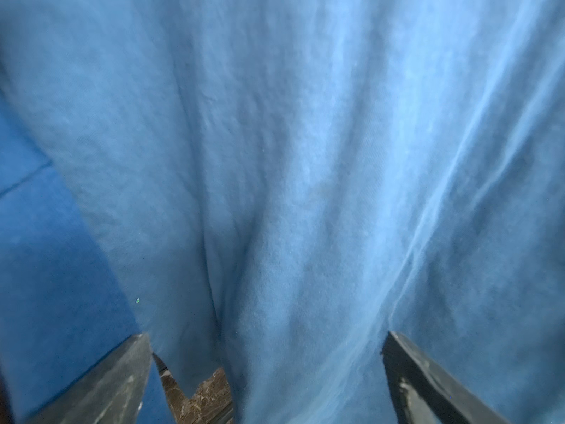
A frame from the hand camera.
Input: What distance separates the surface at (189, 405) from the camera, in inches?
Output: 17.3 in
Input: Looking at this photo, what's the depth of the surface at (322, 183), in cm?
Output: 10.2 cm
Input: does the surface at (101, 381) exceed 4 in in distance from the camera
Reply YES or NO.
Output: NO
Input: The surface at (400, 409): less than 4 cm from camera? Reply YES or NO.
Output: NO
